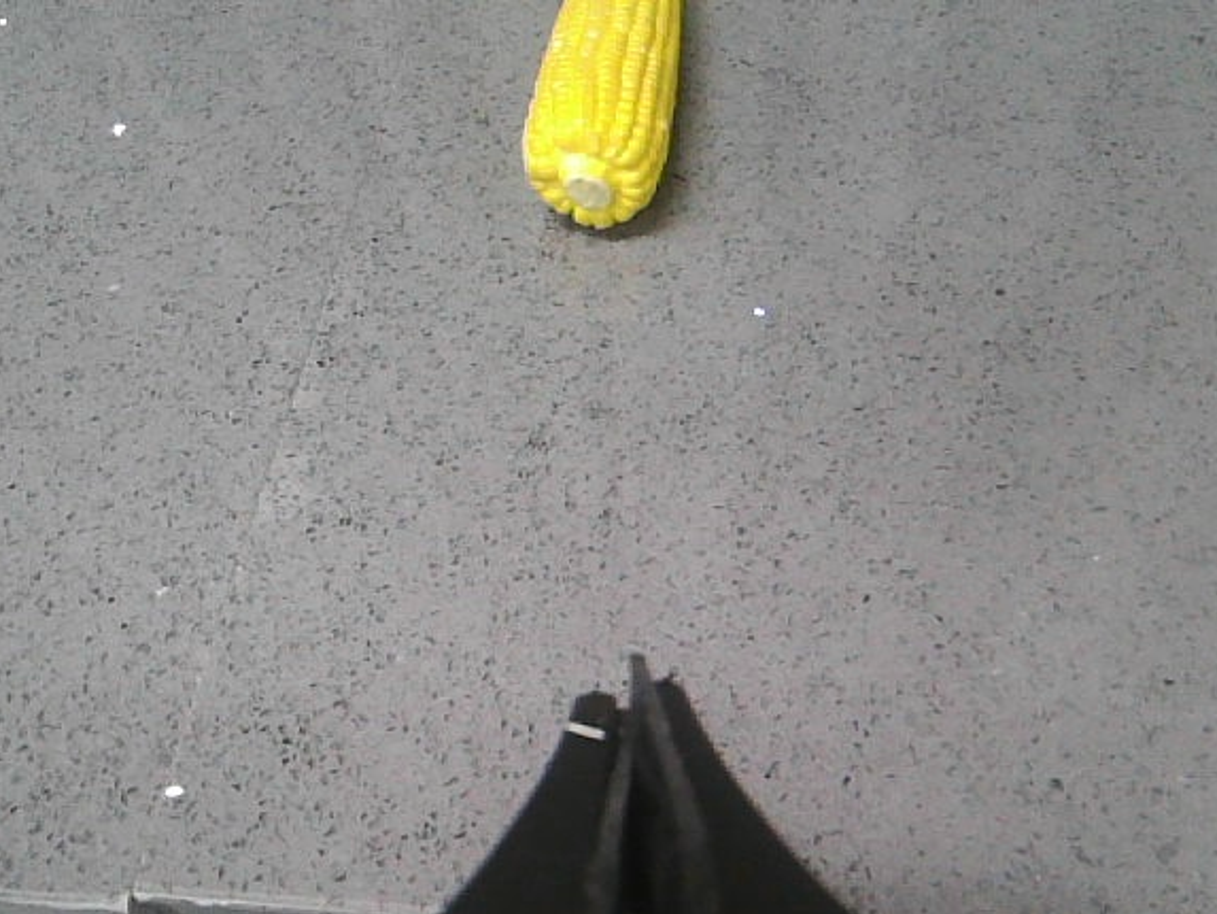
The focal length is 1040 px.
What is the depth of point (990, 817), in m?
0.266
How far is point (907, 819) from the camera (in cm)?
26.6
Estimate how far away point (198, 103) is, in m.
0.441
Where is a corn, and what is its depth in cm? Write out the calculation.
Position in the image: (595, 132)
Endpoints: (535, 99), (669, 118)
Size in pixels = √((669 − 535)² + (118 − 99)²) = 135 px
Real size ≈ 4.9 cm
Distance from the camera = focal length × real size / size in pixels = 1040 × 4.9 / 135 = 37.7 cm
